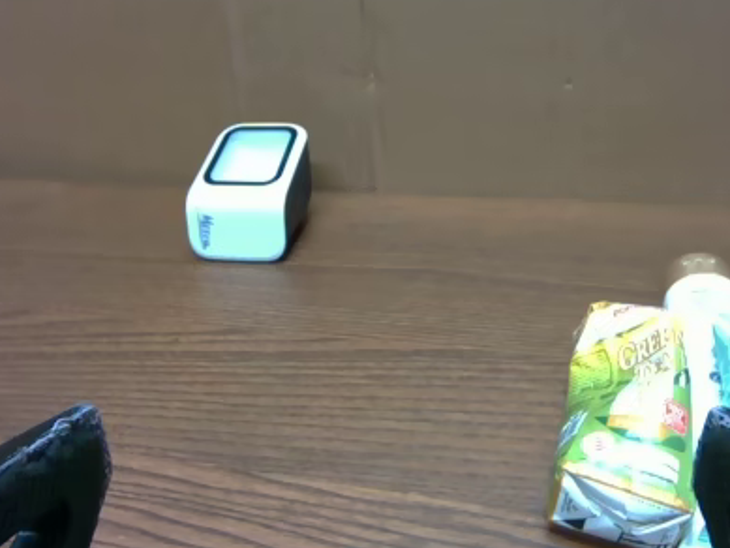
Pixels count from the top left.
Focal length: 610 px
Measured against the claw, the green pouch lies right.
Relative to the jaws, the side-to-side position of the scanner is thirteen centimetres left.
